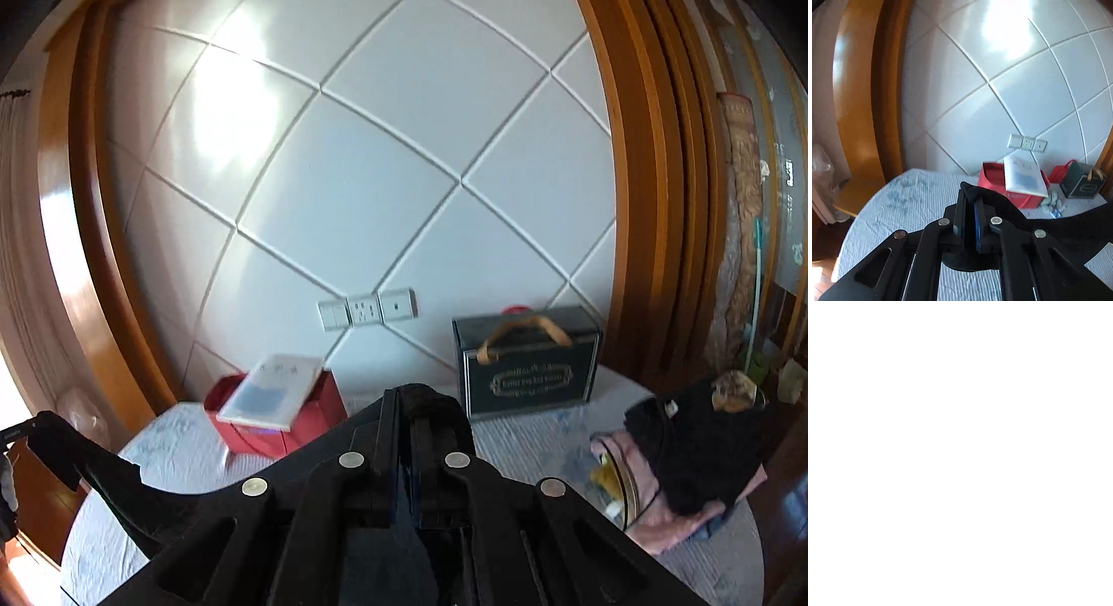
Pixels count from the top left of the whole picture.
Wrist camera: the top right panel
Prompt: Please report how much more distance separates the camera from the point at column 956, row 134 than from the pale blue striped cloth at column 905, row 203.
Response: 28.8 centimetres.

Prompt: Between the point at column 864, row 234 and the point at column 1020, row 198, which is nearer the lens?
Response: The point at column 864, row 234.

Prompt: Which is nearer to us in this shot, the point at column 980, row 35 or the point at column 1027, row 123?
Response: The point at column 980, row 35.

